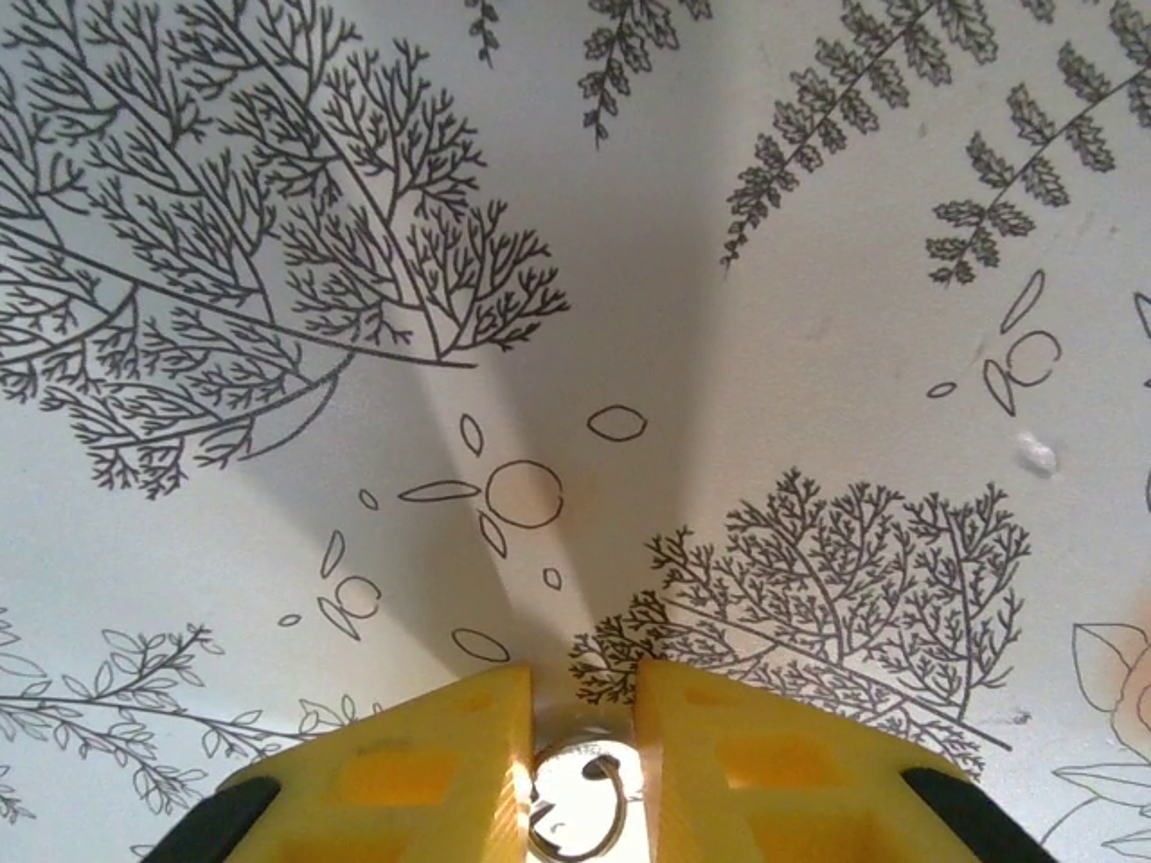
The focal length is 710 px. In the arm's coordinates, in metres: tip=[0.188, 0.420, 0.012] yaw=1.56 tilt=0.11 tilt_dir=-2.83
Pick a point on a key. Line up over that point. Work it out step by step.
Key: pixel (579, 806)
Where the gripper would land: (589, 698)
Gap right in the picture: about -0.002 m
Gap up in the picture: about -0.019 m
Picture right, in the arm's axes = (cos(yaw), sin(yaw)) = (cos(1.56), sin(1.56)) = (0.011, 1.000)
Picture up, in the arm's axes = (-sin(yaw), cos(yaw)) = (-1.000, 0.011)
Move = gap right * picture right + gap up * picture up = -0.002 * (0.011, 1.000) + (-0.019) * (-1.000, 0.011) = (0.019, -0.002) m
New position = tip + move = (0.188, 0.420) + (0.019, -0.002) = (0.207, 0.418) m
Distance to move = sqrt(0.019^2 + (-0.002)^2) = 0.019 m
Lined up before the move (within 0.02 m)? 0.019 < 0.02, so yes
